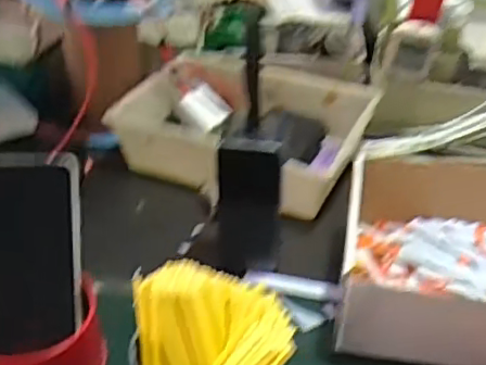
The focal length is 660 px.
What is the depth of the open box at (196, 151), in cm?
70.4
